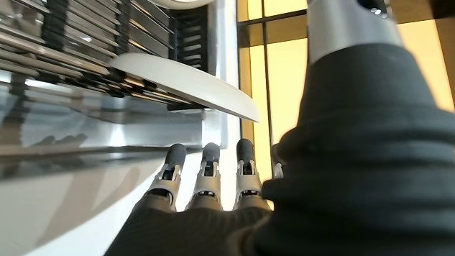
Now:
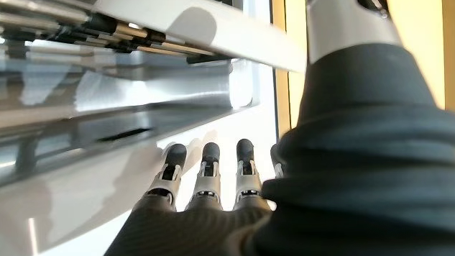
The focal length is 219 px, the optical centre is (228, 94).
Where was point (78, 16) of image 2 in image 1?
[99, 69]
